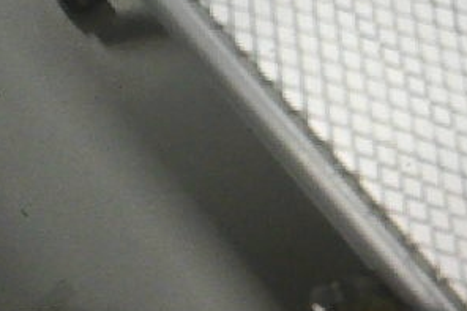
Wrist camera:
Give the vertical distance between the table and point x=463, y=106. 0 millimetres
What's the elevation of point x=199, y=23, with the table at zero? 28 millimetres
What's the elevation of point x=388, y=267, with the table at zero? 24 millimetres
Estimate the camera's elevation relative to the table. 190 millimetres
